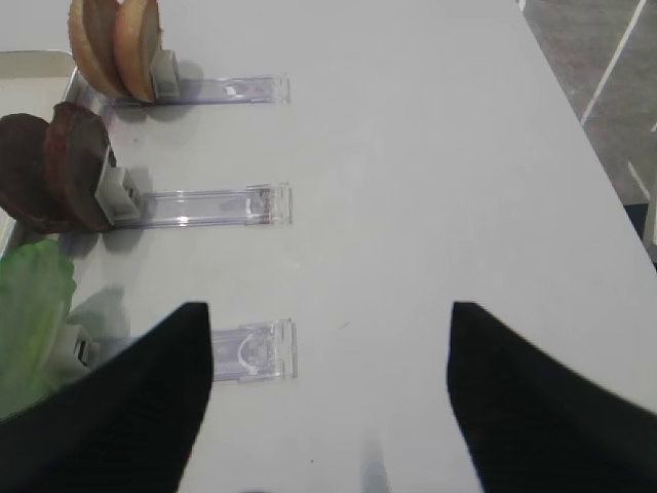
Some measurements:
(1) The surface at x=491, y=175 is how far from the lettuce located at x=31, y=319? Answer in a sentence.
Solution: The real-world distance between the lettuce located at x=31, y=319 and the surface at x=491, y=175 is approximately 0.354 meters.
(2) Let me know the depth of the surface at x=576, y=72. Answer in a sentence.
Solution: The camera sees the surface at x=576, y=72 at a depth of 1.476 meters.
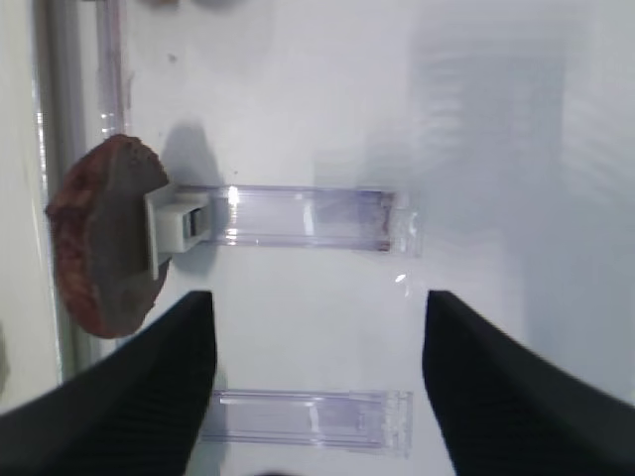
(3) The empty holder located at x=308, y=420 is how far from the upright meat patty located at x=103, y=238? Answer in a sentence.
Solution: The real-world distance between the upright meat patty located at x=103, y=238 and the empty holder located at x=308, y=420 is approximately 0.178 meters.
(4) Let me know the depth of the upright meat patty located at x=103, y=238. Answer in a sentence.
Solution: The camera sees the upright meat patty located at x=103, y=238 at a depth of 0.194 meters.
